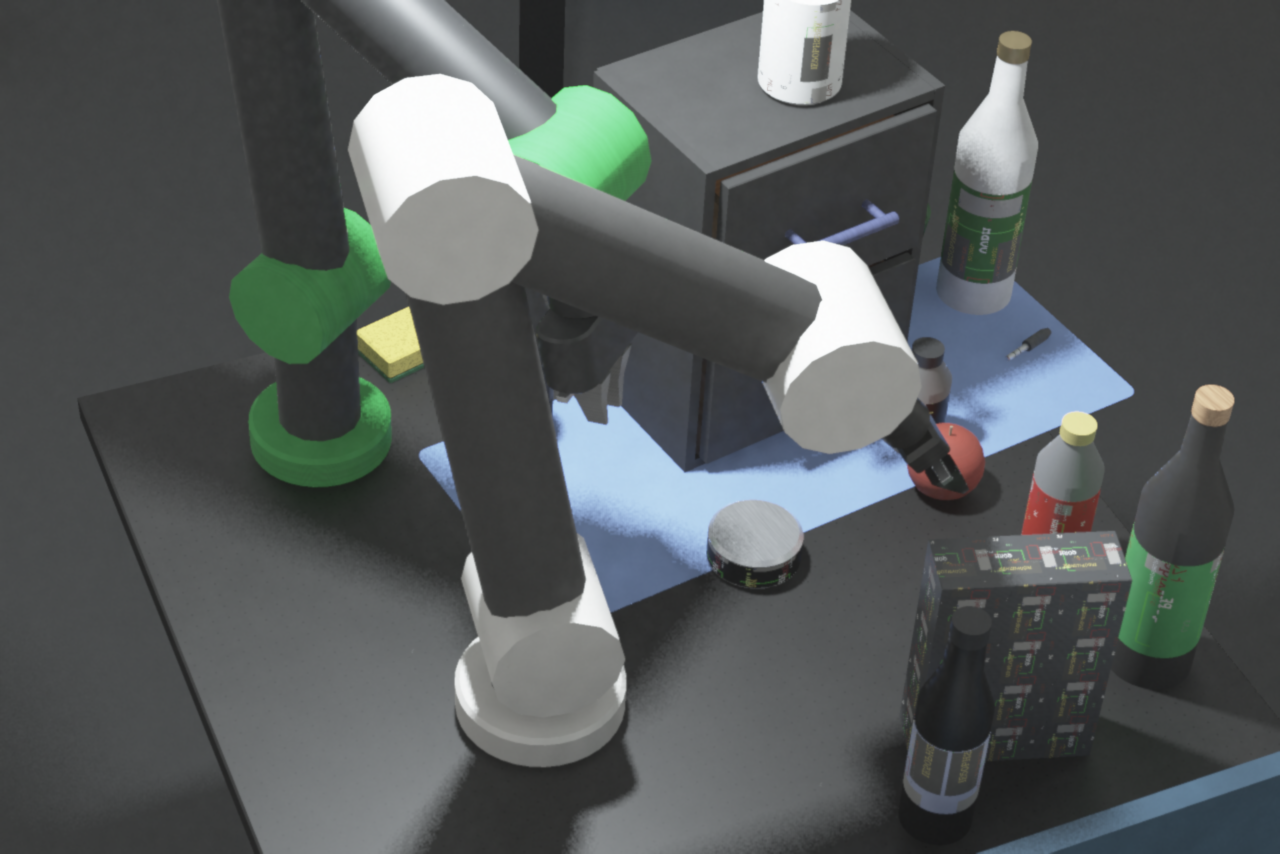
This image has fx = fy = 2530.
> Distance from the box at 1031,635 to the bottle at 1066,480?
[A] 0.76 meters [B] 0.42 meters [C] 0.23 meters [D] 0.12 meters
C
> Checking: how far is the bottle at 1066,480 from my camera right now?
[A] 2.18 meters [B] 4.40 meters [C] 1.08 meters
A
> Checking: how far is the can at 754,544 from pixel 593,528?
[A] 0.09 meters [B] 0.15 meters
B
